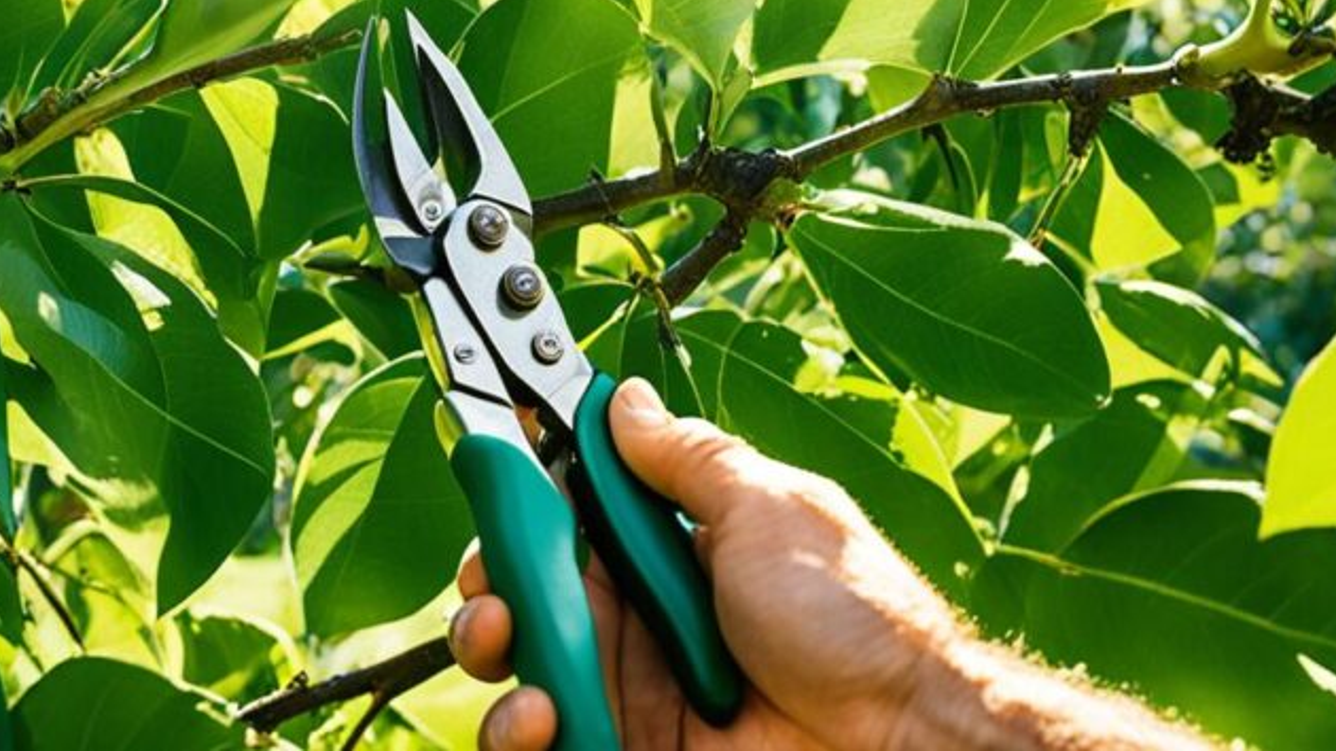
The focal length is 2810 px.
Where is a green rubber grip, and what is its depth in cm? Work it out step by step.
Location: (652, 561)
Edges: (577, 404), (728, 722)
Apparent span = √((728 - 577)² + (722 - 404)²) = 352 px
Real span ≈ 11.9 cm
Distance = focal length × real span / apparent span = 2810 × 11.9 / 352 = 95.0 cm
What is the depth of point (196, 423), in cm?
88.9
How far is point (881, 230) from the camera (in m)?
0.960
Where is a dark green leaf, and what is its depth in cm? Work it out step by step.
Location: (957, 310)
Edges: (792, 228), (1110, 385)
Apparent span = √((1110 - 792)² + (385 - 228)²) = 355 px
Real span ≈ 12.0 cm
Distance = focal length × real span / apparent span = 2810 × 12.0 / 355 = 95.0 cm
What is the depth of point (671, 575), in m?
0.949
